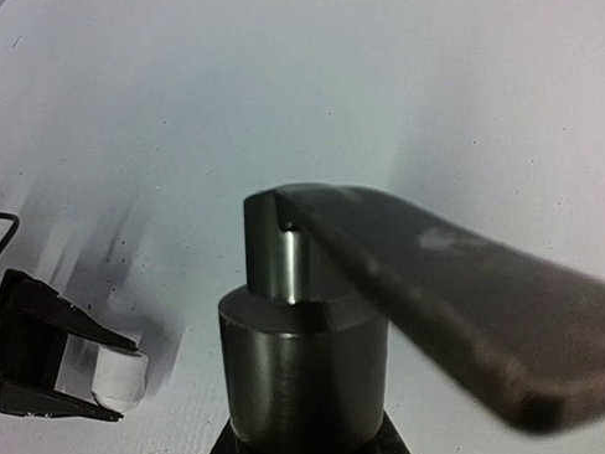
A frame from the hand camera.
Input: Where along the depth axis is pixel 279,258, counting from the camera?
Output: 7.2 centimeters.
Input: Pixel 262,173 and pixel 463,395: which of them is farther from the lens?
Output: Pixel 262,173.
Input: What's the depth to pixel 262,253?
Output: 7.4 centimeters.
